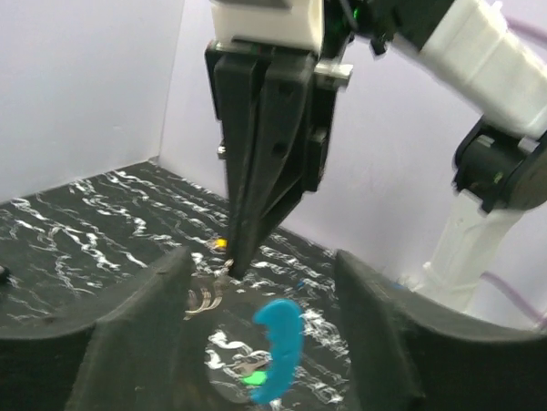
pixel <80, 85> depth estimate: 0.730 m
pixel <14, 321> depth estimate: 0.466 m
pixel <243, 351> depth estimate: 0.534 m
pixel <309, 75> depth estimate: 0.179 m
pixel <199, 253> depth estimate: 0.711 m
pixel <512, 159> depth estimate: 0.373 m
